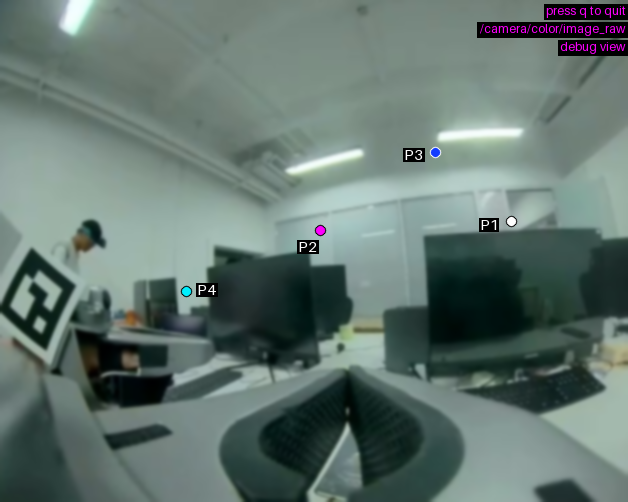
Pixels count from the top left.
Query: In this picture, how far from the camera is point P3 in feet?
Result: 9.9 feet.
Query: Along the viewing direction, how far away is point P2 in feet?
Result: 12.4 feet.
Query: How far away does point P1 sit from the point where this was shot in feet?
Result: 7.7 feet.
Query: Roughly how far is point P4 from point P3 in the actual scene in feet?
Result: 15.1 feet.
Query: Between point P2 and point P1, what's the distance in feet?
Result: 11.2 feet.
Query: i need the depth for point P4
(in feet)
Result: 8.7 feet.
